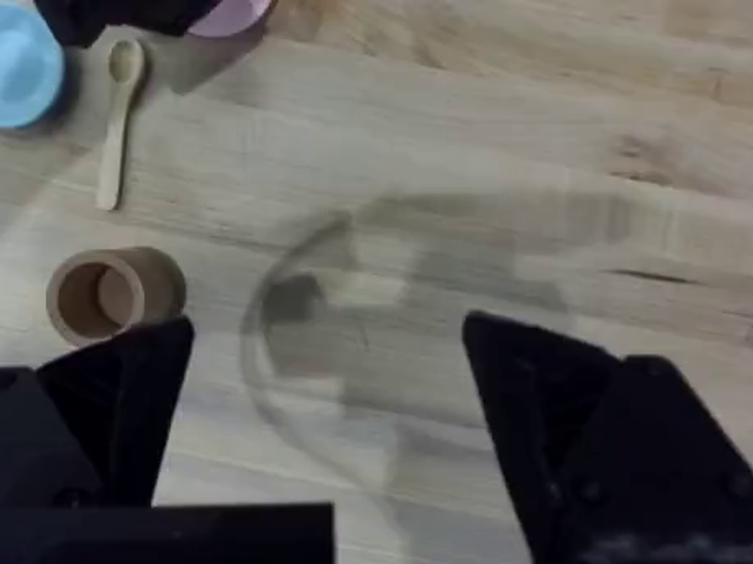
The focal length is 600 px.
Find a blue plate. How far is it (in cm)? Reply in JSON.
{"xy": [5, 66], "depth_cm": 38.5}
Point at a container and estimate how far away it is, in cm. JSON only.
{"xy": [112, 294], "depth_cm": 37.8}
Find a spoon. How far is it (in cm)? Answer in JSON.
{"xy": [115, 127], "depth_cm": 38.7}
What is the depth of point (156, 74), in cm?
38.5
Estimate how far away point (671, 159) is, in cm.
37.8
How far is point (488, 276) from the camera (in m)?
0.388
